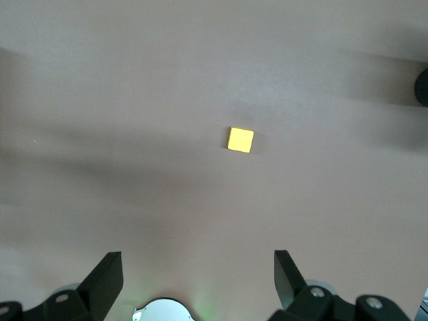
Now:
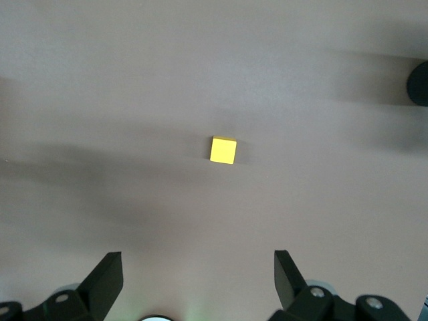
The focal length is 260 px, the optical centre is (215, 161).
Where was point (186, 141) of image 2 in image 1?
[205, 130]
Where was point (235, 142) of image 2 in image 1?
[252, 132]
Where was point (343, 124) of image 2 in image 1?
[353, 120]
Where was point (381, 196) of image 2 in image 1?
[386, 192]
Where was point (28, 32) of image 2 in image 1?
[65, 21]
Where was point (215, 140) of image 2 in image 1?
[233, 129]
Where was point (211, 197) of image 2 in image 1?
[225, 185]
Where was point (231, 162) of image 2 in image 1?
[248, 150]
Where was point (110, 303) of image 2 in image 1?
on the gripper
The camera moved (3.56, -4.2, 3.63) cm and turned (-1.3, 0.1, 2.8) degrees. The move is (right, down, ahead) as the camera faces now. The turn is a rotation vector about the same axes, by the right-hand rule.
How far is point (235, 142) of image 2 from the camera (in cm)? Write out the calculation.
Match in image 1: (252, 132)
Lens distortion: small
Corrected for the turn = (252, 132) rotated by (1.3, -0.1, -2.8) degrees = (250, 124)
Disparity in y = 124 − 142 = -18 px
Pixels from centre = 124 − 161 = -37 px
Depth = (focal length × move down − pixels from centre × move ahead) / disparity = (260 × (-4.2) − (-37) × 3.63) / (-18) = (-1092 − (-134.31)) / (-18) = -957.69 / (-18) = 53.2 cm
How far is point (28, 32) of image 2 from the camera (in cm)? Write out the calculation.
Match in image 1: (65, 21)
Lens distortion: small
Corrected for the turn = (65, 21) rotated by (1.3, -0.1, -2.8) degrees = (56, 21)
Disparity in x = 56 − 28 = 28 px
Pixels from centre = 56 − 215 = -159 px
Depth = (focal length × move right − pixels from centre × move ahead) / disparity = (260 × 3.56 − (-159) × 3.63) / 28 = (925.6 − (-577.17)) / 28 = 1502.77 / 28 = 53.7 cm
